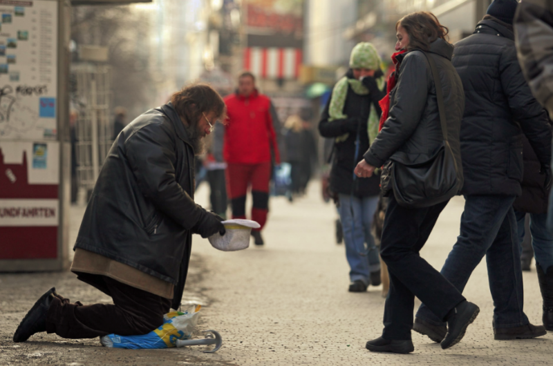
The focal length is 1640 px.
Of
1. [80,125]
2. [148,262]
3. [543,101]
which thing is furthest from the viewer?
[80,125]

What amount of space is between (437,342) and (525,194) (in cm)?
111

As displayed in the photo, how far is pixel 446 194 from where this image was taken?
8.17 meters

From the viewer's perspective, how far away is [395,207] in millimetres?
8516

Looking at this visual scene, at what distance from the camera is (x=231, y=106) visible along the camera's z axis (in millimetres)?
18937

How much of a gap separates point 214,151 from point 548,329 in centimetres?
1046

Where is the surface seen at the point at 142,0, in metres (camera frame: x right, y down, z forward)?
(-1.24, -1.69, 15.18)

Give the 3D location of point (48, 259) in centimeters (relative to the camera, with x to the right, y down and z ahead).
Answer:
(-195, 66, 1399)

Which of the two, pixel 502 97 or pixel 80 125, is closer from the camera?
pixel 502 97

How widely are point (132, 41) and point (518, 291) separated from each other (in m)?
60.0

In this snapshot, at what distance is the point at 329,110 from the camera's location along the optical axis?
13.5m

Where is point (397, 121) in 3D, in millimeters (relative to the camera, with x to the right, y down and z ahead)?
(601, -305, 8187)

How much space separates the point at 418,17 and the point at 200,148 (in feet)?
4.52

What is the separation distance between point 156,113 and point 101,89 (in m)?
9.75

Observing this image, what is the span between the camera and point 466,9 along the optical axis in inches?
1391

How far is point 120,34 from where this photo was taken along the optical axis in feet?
216

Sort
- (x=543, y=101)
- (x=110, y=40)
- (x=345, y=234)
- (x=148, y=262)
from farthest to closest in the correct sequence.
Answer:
1. (x=110, y=40)
2. (x=345, y=234)
3. (x=148, y=262)
4. (x=543, y=101)

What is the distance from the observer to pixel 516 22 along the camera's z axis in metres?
6.50

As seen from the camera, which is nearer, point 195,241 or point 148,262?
point 148,262

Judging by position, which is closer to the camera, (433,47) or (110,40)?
(433,47)

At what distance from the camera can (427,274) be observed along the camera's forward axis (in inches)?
330

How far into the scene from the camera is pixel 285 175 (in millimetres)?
36844

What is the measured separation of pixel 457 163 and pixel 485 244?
3.25ft
